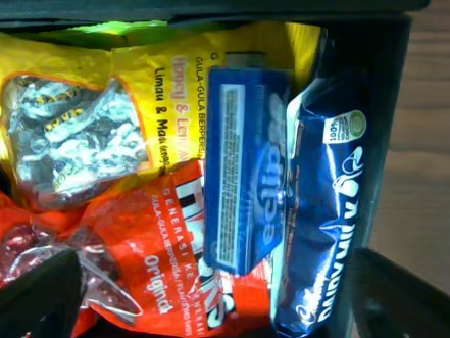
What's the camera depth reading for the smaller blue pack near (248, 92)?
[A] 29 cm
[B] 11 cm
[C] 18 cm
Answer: [B]
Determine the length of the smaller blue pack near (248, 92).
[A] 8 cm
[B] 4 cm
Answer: [A]
